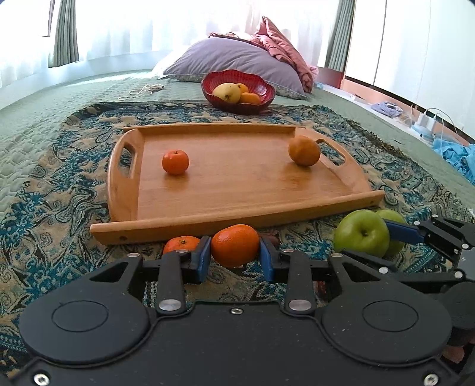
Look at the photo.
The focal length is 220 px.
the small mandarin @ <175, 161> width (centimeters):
3.6
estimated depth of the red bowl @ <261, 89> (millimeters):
637
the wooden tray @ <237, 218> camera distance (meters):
0.208
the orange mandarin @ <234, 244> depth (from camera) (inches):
5.3
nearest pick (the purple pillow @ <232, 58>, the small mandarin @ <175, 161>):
small mandarin
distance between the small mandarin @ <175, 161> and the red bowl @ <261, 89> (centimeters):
48.1
